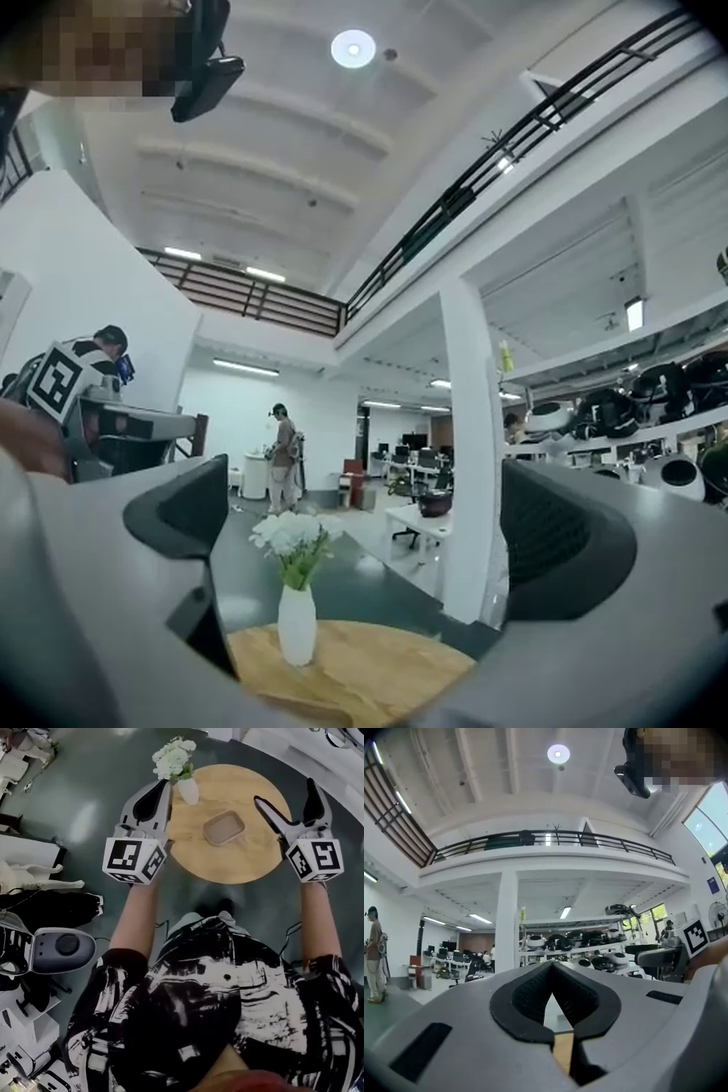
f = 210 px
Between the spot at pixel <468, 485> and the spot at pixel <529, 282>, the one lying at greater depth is the spot at pixel <529, 282>.
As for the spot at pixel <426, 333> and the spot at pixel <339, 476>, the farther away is the spot at pixel <339, 476>.
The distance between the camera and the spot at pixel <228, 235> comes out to 4.85 m.
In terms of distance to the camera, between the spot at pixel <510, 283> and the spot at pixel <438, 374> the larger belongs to the spot at pixel <438, 374>.
